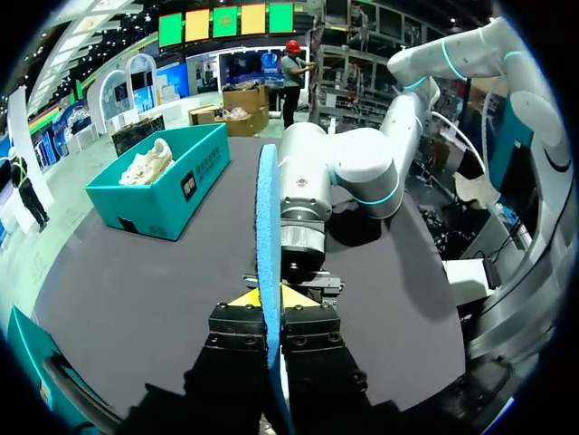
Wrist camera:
What is the distance between the camera and point (x=236, y=99)?
=> Maybe 2.42 meters.
What is the distance between the camera and point (x=222, y=176)?
=> Maybe 0.57 meters.
What is the distance between the camera and point (x=336, y=79)?
=> Maybe 1.71 meters.
What is the distance between the camera and point (x=204, y=133)?
=> Maybe 0.56 meters.
What is the distance between the camera and point (x=315, y=86)?
=> Maybe 1.86 meters.
What is the distance between the camera and point (x=245, y=68)?
=> Maybe 4.51 meters.
